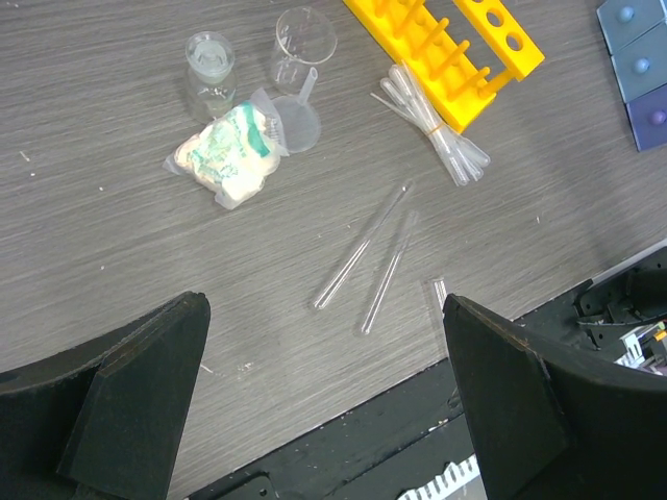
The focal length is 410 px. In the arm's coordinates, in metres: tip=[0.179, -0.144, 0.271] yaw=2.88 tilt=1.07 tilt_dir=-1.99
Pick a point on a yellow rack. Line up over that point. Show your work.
Yellow rack: pixel (401, 25)
Going straight down, the gripper lands at: (254, 314)
Error right in the image ≈ 0.148 m
Error up in the image ≈ 0.320 m
Image right, in the arm's axes = (cos(yaw), sin(yaw)) = (cos(2.88), sin(2.88)) = (-0.966, 0.259)
Image up, in the arm's axes = (-sin(yaw), cos(yaw)) = (-0.259, -0.966)
Move = error right × image right + error up × image up = 0.148 × (-0.966, 0.259) + 0.320 × (-0.259, -0.966) = (-0.226, -0.271) m
Goal = tip + move = (0.179, -0.144) + (-0.226, -0.271) = (-0.047, -0.415) m
Distance to move = √((-0.226)² + (-0.271)²) = 0.353 m
Already lined up (within 0.02 m)? 0.353 ≥ 0.02, so no
